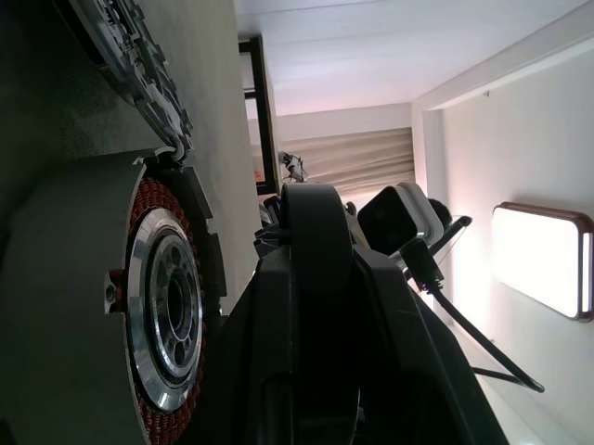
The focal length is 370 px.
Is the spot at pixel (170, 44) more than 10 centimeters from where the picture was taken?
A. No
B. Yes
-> B
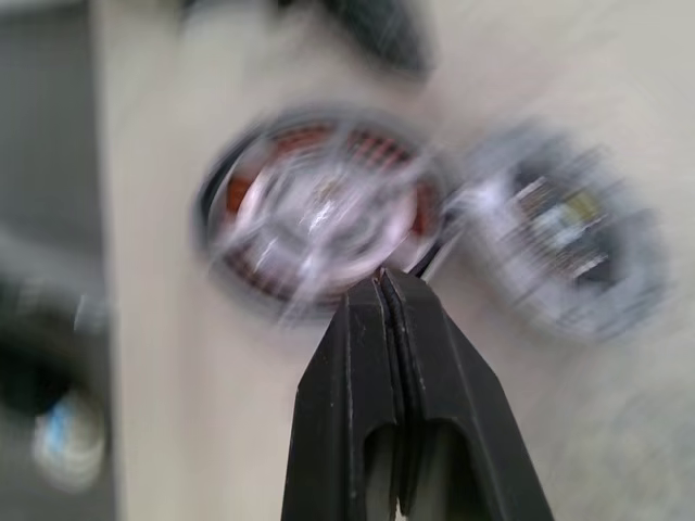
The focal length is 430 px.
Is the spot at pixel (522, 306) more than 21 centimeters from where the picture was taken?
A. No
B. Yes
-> A
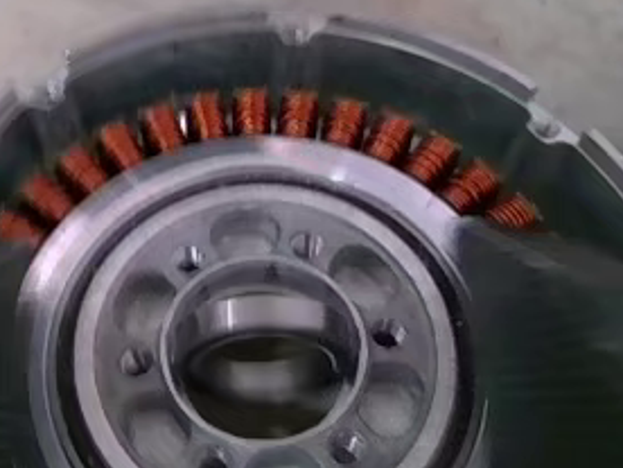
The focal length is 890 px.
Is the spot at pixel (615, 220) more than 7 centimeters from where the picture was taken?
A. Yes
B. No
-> A
